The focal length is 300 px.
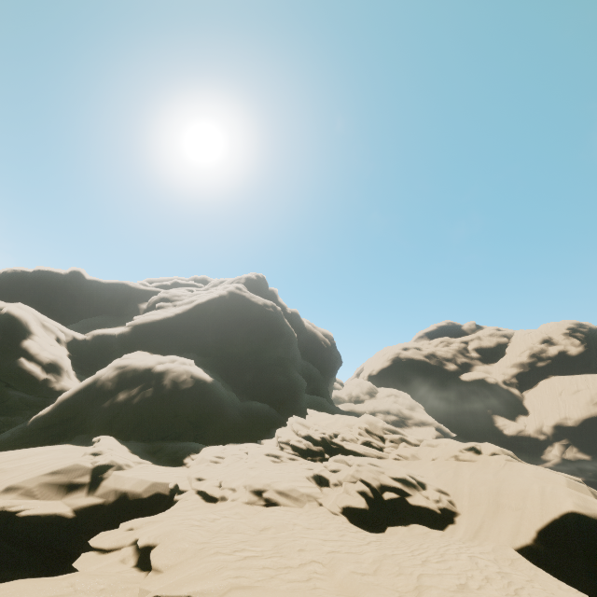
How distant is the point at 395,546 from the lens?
26.8 ft

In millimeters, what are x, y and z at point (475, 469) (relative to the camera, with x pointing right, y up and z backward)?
(7763, -7517, -13109)

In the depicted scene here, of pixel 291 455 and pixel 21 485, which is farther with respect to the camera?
pixel 291 455

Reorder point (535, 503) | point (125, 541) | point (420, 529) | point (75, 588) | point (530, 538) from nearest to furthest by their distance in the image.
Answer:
point (75, 588)
point (125, 541)
point (530, 538)
point (535, 503)
point (420, 529)

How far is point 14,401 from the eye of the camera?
906 inches

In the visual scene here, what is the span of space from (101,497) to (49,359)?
49.5 feet

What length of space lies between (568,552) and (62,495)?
1870 centimetres

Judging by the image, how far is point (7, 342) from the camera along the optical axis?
22500 millimetres

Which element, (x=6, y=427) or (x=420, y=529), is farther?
(x=6, y=427)

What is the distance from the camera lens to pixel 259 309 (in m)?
44.6

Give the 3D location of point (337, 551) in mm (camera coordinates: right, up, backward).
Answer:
(905, -5922, -6980)

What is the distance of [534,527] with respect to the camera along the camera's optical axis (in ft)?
27.6

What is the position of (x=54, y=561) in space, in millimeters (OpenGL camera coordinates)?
(-9947, -10707, -12172)

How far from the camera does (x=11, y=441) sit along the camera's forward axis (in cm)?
1870

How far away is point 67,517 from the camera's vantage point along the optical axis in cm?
1250

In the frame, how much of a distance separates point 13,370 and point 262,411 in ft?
66.4

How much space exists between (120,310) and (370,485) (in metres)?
45.2

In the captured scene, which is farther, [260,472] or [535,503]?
[260,472]

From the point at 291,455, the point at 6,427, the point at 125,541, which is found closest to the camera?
the point at 125,541

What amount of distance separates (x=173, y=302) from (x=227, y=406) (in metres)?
21.6

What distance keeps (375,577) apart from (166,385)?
21297mm

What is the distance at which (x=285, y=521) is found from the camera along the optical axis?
945 cm

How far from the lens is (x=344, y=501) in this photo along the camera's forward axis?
36.9ft
